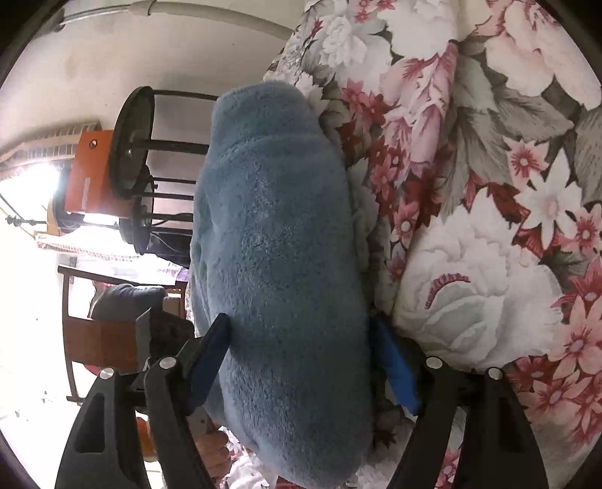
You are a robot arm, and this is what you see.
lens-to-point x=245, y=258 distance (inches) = 4
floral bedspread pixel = x=470, y=188
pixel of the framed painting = Not in this picture.
